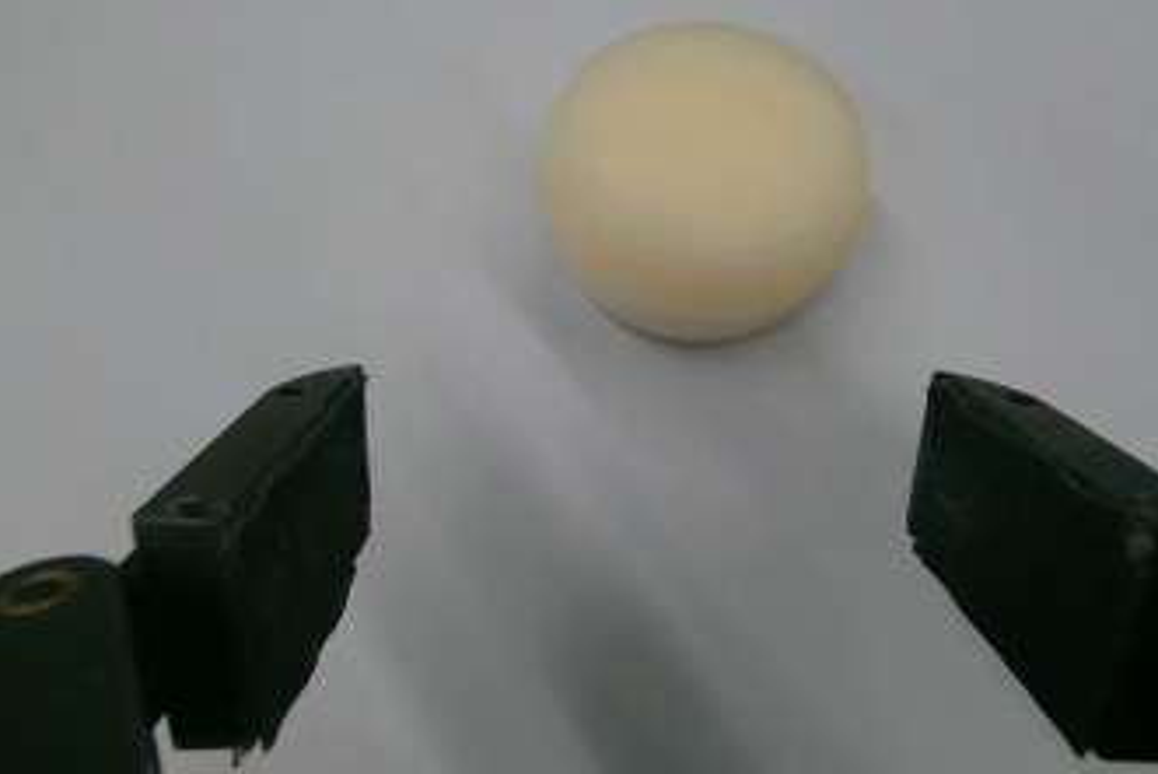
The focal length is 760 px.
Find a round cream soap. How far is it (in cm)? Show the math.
Position in the image: (708, 180)
Endpoints: (540, 182), (869, 182)
Size in pixels = 869 − 540 = 329 px
Real size ≈ 6.4 cm
Depth = focal length × real size ÷ size in pixels = 760 × 6.4 ÷ 329 = 14.8 cm
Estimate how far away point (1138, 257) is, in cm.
17.4
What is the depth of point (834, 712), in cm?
13.4
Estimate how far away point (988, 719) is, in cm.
13.3
